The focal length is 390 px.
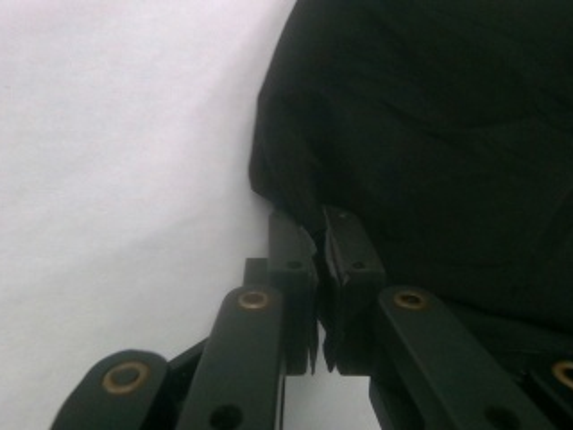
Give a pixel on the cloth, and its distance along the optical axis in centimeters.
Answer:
[475, 135], 16.6 centimeters

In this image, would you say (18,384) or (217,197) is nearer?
(18,384)

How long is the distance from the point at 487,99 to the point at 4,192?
18.4cm

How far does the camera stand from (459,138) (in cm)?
16.2

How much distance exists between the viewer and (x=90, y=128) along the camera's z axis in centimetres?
10.9

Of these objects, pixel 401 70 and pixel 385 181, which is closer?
pixel 385 181

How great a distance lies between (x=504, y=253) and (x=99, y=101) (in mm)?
153

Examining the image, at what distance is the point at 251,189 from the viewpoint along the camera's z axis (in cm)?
10.9

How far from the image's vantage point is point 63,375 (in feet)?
0.29

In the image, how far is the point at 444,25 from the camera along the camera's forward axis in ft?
0.57

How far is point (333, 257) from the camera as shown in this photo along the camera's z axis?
84 millimetres

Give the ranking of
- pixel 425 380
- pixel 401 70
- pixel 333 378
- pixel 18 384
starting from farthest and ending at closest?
1. pixel 401 70
2. pixel 333 378
3. pixel 18 384
4. pixel 425 380

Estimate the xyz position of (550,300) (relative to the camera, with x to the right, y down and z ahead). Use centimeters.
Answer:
(10.3, 3.3, 15.5)

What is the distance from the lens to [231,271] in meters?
0.11

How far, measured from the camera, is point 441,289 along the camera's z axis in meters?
0.13

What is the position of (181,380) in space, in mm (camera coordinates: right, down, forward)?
(-17, 27, 63)

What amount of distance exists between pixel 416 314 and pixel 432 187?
89mm

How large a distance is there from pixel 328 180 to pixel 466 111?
0.278 ft
